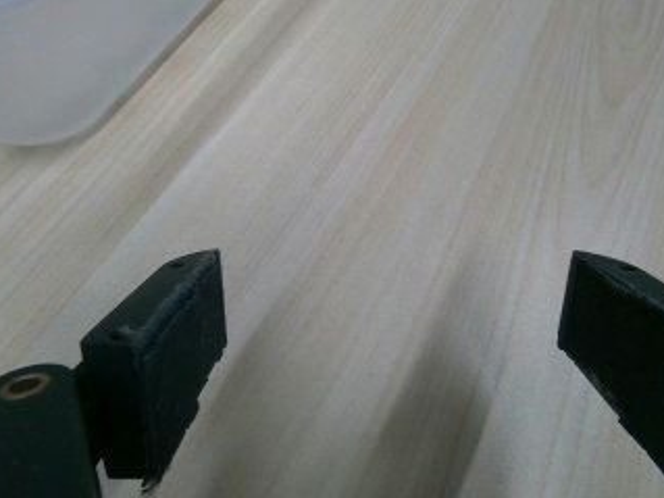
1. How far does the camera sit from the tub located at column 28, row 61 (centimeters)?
14.9 centimeters.
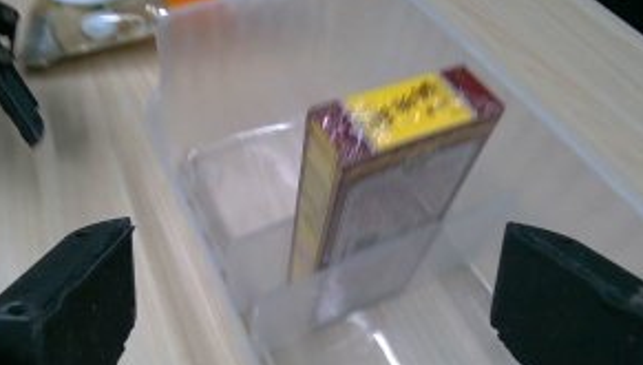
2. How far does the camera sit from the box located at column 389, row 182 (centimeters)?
15.7 centimeters.
